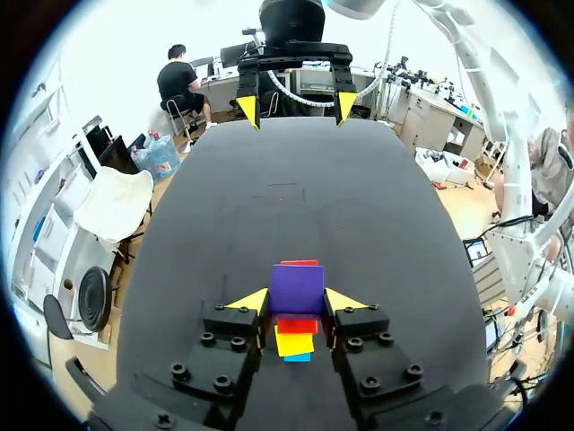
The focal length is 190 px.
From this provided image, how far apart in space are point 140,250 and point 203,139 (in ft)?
1.370

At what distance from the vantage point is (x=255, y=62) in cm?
15.9

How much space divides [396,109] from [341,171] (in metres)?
2.210

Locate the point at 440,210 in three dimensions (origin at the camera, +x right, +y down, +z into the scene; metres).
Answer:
(0.336, -0.021, 0.343)

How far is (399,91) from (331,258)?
2.367 m

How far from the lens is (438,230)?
12.27 inches

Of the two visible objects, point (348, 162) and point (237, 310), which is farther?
point (348, 162)

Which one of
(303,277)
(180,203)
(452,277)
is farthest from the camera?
(180,203)

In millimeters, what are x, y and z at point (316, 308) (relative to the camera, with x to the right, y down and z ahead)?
(11, 48, 95)

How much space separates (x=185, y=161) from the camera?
0.467 m

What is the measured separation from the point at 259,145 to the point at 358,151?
0.272 m

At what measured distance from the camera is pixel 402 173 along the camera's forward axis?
416 millimetres

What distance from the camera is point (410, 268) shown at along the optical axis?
269mm

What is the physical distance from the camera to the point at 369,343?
0.060m

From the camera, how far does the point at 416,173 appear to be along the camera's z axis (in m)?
0.419

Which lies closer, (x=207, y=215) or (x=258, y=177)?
(x=207, y=215)

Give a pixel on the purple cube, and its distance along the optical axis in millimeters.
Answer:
(298,287), 101 millimeters

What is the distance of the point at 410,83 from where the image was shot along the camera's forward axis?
1.322 m
